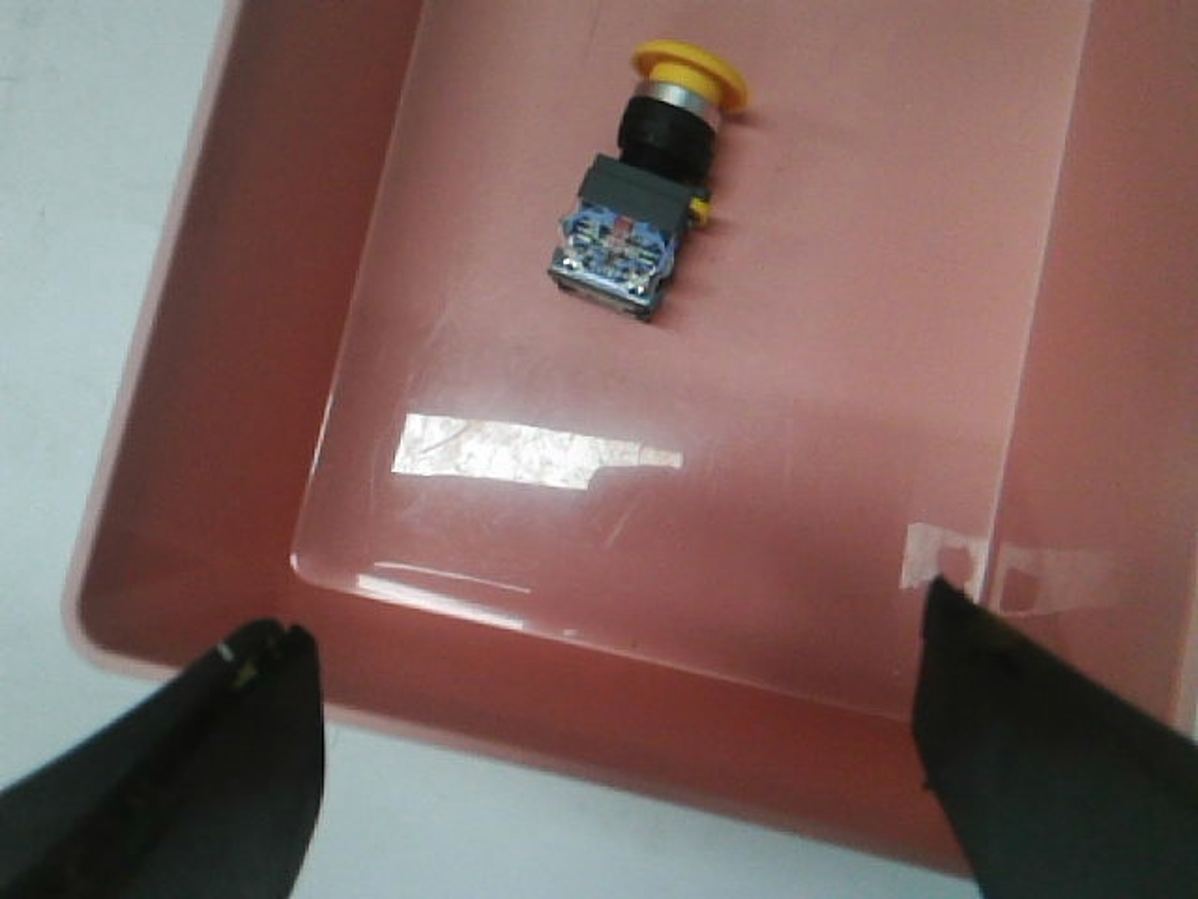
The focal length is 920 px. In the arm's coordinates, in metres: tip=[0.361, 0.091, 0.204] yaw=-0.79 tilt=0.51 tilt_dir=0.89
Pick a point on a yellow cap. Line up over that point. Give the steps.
Yellow cap: at (680, 64)
Going straight down, the gripper lands at: (648, 610)
Gap right in the picture ≈ 0.016 m
Gap up in the picture ≈ 0.165 m
Picture right, in the arm's axes = (cos(yaw), sin(yaw)) = (cos(-0.79), sin(-0.79)) = (0.704, -0.710)
Picture up, in the arm's axes = (-sin(yaw), cos(yaw)) = (0.710, 0.704)
Move = gap right × picture right + gap up × picture up = 0.016 × (0.704, -0.710) + 0.165 × (0.710, 0.704) = (0.128, 0.105) m
Goal = tip + move = (0.361, 0.091) + (0.128, 0.105) = (0.489, 0.196) m
Distance to move = √(0.128² + 0.105²) = 0.166 m
Lined up already (within 0.02 m)? 0.166 ≥ 0.02, so no
